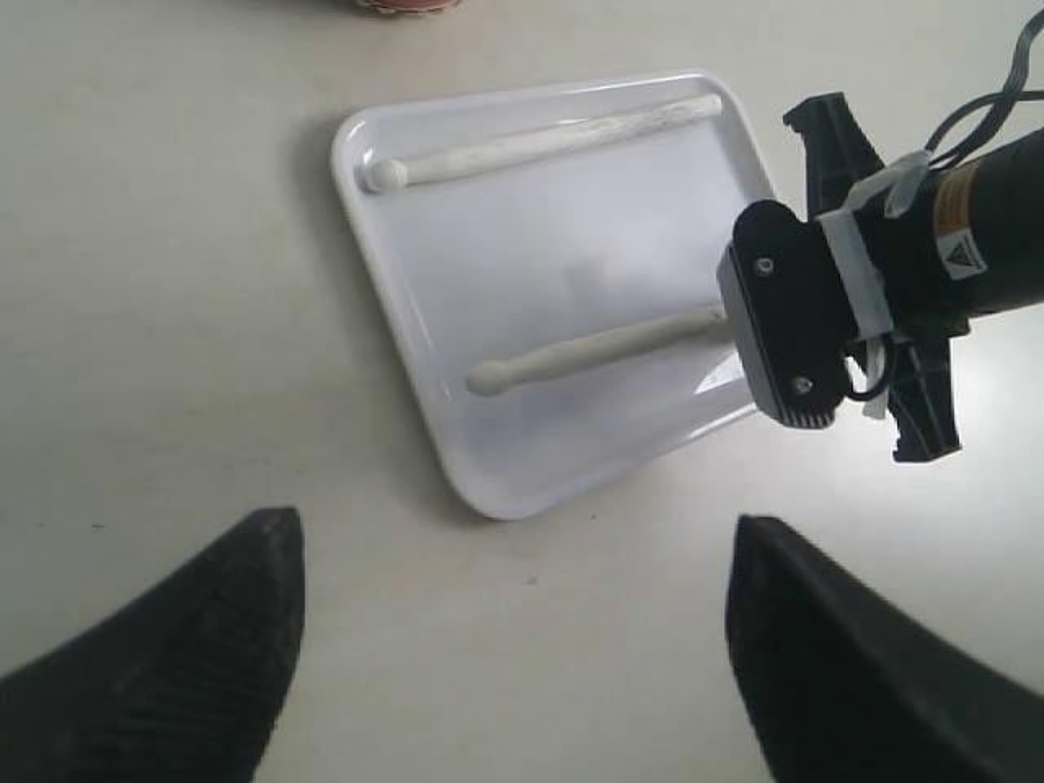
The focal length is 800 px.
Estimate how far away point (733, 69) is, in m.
0.503
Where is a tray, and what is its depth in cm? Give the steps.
Location: (498, 265)
Endpoints: (518, 91), (656, 456)
Size in pixels = sqrt((656 - 518)^2 + (456 - 91)^2) = 390 px
True size: about 19.7 cm
Depth = focal length * true size / size in pixels = 800 * 19.7 / 390 = 40.4 cm
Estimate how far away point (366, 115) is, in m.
0.363
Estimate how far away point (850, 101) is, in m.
0.550
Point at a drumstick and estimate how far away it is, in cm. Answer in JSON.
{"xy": [385, 175], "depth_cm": 35.8}
